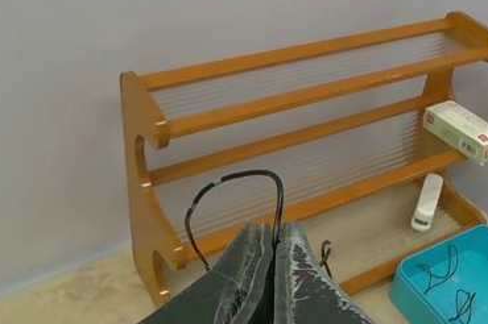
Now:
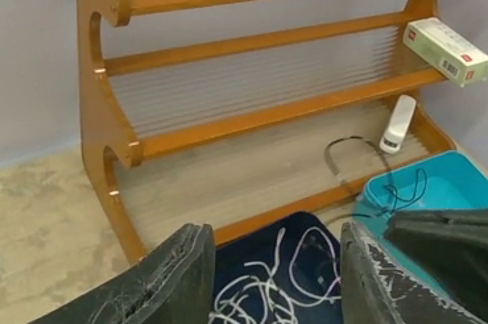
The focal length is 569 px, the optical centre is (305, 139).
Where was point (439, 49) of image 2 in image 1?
[457, 131]
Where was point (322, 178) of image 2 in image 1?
[357, 262]
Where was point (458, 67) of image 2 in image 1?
[476, 147]
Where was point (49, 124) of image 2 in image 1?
[103, 230]
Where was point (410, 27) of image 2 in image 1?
[428, 111]
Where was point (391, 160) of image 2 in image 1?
[423, 238]
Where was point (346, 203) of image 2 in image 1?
[382, 285]
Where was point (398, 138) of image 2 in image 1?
[428, 217]
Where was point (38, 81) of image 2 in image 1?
[93, 193]
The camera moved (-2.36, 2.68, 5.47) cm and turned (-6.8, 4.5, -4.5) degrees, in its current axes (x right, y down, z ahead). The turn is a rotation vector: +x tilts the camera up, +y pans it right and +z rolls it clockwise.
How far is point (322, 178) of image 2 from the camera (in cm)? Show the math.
In image 1: (357, 262)
Lens distortion: small
Without the rotation = (357, 262) rotated by (6.8, -4.5, 4.5) degrees = (305, 194)
Disparity in x = 305 - 322 = -17 px
Pixels from centre = 305 - 305 = 0 px
Depth = (focal length * move right - pixels from centre * move ahead) / disparity = (569 * (-2.36) - 0 * 5.47) / (-17) = (-1342.84 - 0) / (-17) = -1342.84 / (-17) = 79.0 cm
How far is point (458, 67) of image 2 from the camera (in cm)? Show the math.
In image 1: (476, 147)
Lens distortion: small
Without the rotation = (476, 147) rotated by (6.8, -4.5, 4.5) degrees = (430, 91)
Disparity in x = 430 - 458 = -28 px
Pixels from centre = 430 - 305 = 125 px
Depth = (focal length * move right - pixels from centre * move ahead) / disparity = (569 * (-2.36) - 125 * 5.47) / (-28) = (-1342.84 - 683.75) / (-28) = -2026.59 / (-28) = 72.4 cm
